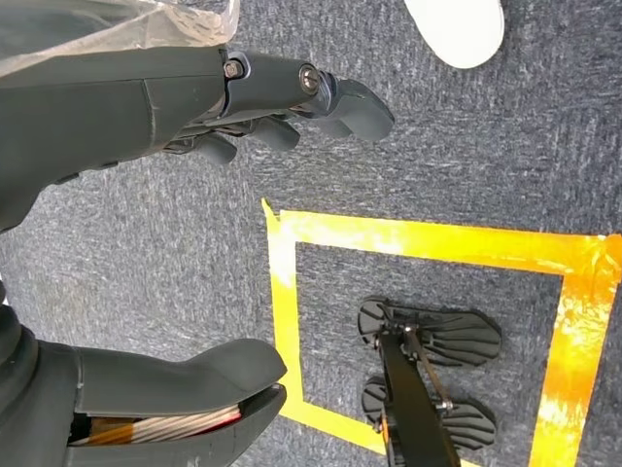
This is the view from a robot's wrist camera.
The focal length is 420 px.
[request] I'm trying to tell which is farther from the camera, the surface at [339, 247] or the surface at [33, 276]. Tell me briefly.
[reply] The surface at [33, 276], I'd say.
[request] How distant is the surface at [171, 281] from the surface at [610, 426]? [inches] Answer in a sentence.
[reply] It comes to 37 in.
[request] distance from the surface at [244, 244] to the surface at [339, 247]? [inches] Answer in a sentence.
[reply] It's about 9 in.
